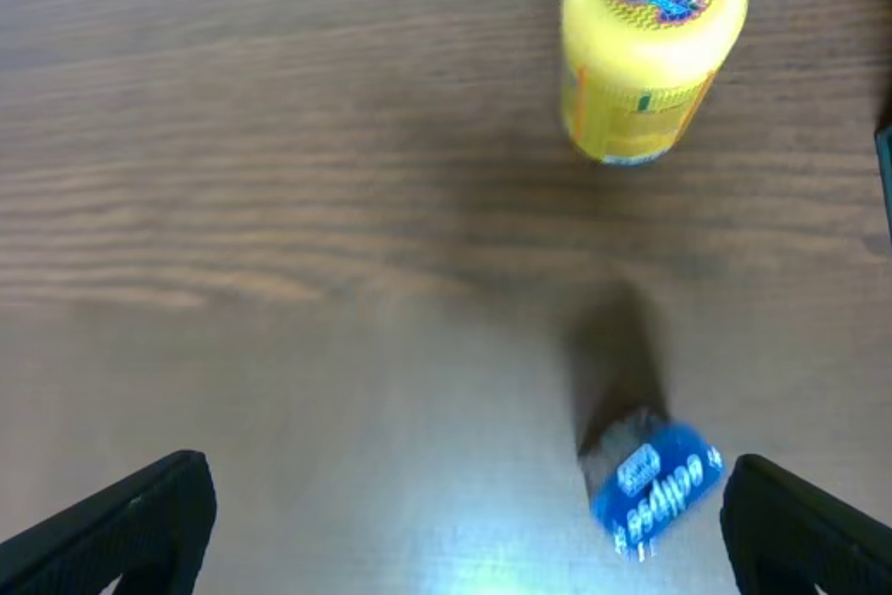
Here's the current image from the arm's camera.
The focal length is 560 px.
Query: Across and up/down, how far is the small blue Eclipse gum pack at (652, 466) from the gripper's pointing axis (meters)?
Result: 0.056 right, 0.047 down
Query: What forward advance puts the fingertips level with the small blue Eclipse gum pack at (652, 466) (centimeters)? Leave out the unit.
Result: 5.2
